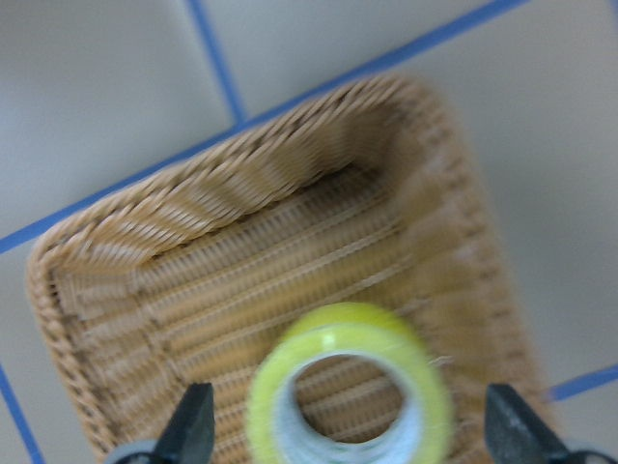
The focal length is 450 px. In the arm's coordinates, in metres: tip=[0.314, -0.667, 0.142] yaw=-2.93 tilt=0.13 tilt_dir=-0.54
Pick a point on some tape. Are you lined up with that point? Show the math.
Tape: pixel (354, 329)
Going straight down, the gripper lands at: (350, 335)
Error right in the image ≈ 0.002 m
Error up in the image ≈ 0.004 m
Image right, in the arm's axes = (cos(yaw), sin(yaw)) = (cos(-2.93), sin(-2.93)) = (-0.978, -0.210)
Image up, in the arm's axes = (-sin(yaw), cos(yaw)) = (0.210, -0.978)
Move = error right * image right + error up * image up = 0.002 * (-0.978, -0.210) + 0.004 * (0.210, -0.978) = (-0.001, -0.004) m
Goal = tip + move = (0.314, -0.667) + (-0.001, -0.004) = (0.313, -0.671) m
Length of the move = sqrt((-0.001)^2 + (-0.004)^2) = 0.004 m
Lined up (within 0.02 m)? 0.004 < 0.02, so yes
